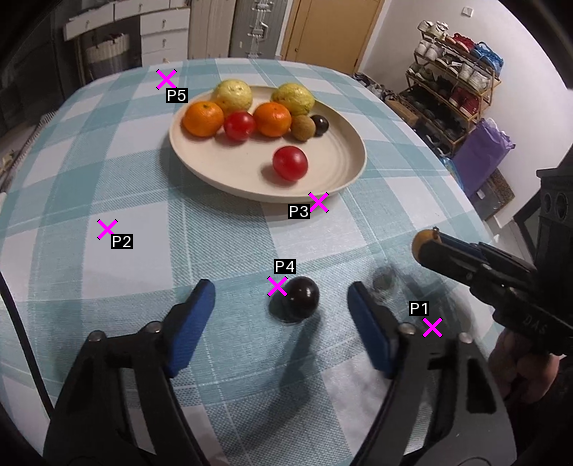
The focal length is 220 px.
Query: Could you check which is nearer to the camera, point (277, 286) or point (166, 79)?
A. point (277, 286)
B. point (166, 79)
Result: A.
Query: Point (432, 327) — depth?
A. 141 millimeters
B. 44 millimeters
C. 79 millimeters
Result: A.
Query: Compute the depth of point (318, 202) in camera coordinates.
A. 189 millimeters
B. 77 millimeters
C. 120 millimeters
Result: A.
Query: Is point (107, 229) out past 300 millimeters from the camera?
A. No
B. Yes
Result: A.
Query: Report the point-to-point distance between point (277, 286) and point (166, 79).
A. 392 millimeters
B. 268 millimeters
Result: A.
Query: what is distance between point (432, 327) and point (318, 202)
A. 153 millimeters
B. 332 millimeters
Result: A.
